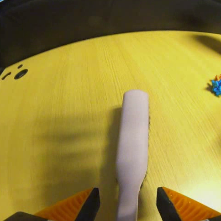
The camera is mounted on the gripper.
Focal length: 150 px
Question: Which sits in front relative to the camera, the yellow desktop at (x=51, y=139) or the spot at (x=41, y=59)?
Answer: the yellow desktop at (x=51, y=139)

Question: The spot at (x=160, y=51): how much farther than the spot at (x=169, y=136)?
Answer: roughly 5.7 inches

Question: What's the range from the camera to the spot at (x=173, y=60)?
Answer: roughly 12.2 inches

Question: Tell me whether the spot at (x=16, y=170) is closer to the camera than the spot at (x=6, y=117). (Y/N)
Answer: Y

